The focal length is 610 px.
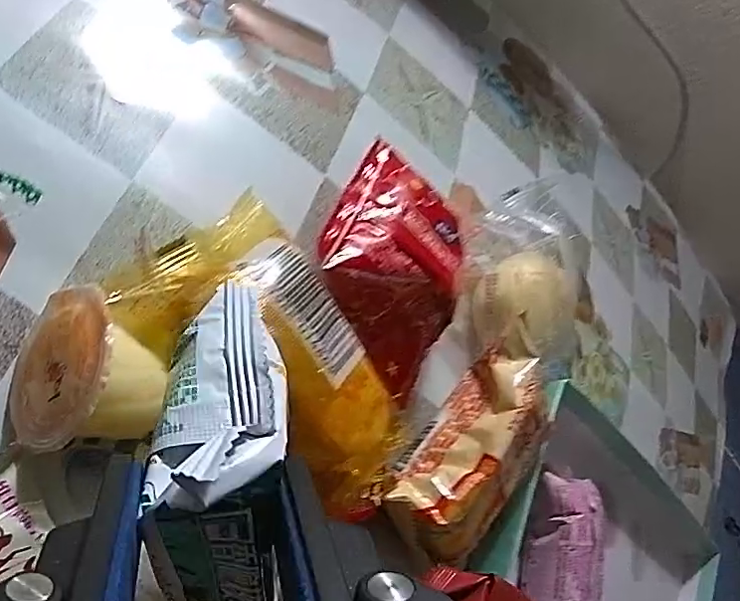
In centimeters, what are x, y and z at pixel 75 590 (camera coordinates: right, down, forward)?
(-3.8, 4.0, 7.0)

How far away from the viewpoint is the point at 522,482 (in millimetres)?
266

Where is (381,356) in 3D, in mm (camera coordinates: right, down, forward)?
(5, 21, 235)

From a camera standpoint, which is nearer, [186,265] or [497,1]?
[186,265]

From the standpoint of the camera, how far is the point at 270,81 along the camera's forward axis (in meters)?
0.264

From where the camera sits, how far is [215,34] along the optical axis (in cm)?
25.1

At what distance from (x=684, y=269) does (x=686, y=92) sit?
0.539ft

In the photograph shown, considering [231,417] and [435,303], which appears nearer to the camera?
[231,417]

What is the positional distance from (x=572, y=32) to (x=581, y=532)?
376 mm

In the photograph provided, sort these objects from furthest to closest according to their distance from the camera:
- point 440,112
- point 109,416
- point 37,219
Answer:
point 440,112, point 37,219, point 109,416

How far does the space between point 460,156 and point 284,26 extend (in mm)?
121

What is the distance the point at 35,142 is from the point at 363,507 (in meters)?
0.175

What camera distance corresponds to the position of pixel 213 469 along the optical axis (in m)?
0.097

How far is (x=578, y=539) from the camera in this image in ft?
0.861

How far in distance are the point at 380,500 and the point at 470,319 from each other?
0.118 meters

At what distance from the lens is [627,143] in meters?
0.518

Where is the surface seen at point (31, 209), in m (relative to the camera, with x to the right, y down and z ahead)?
(-0.110, -0.031, 0.178)

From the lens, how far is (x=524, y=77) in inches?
17.01

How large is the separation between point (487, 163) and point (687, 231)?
34.5cm

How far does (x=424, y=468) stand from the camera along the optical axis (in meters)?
0.223

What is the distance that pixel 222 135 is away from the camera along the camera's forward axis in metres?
0.238

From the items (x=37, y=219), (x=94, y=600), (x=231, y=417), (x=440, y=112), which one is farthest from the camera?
(x=440, y=112)

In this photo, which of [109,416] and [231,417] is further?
[109,416]
